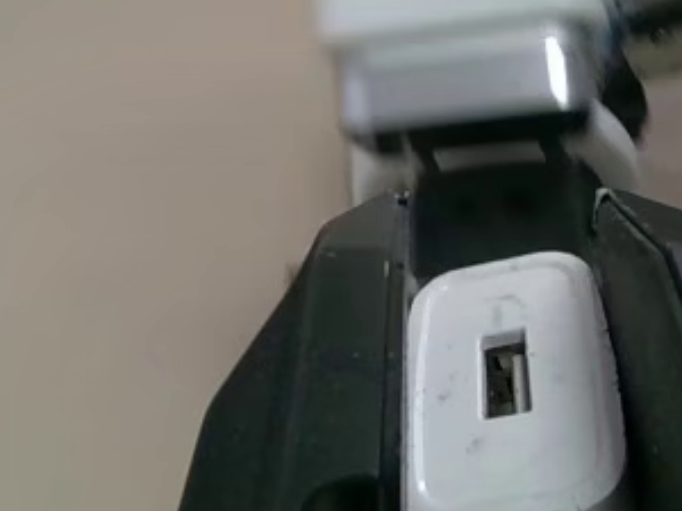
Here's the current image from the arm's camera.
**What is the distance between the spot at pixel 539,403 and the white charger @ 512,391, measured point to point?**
approximately 0.4 cm

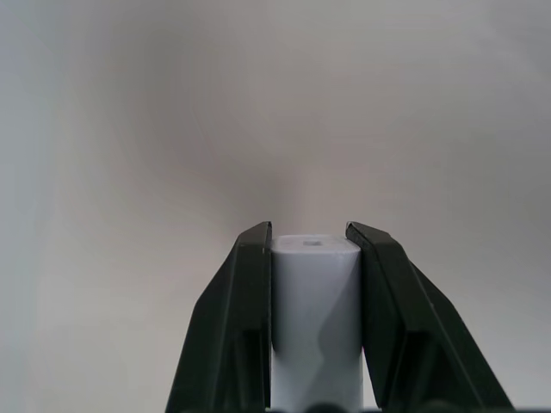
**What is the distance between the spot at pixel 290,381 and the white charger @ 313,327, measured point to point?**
approximately 1.4 cm

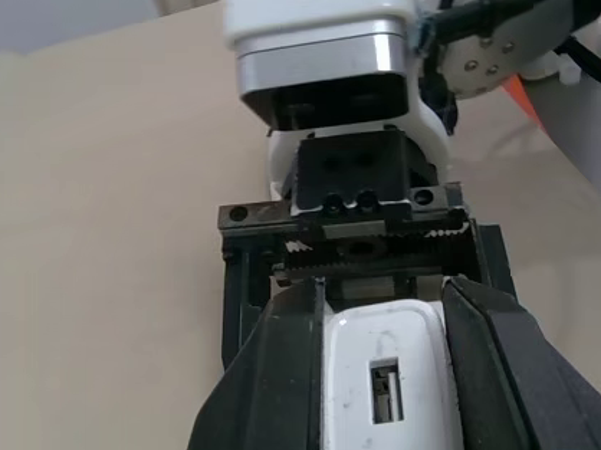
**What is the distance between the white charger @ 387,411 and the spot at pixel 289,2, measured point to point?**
approximately 9.4 cm

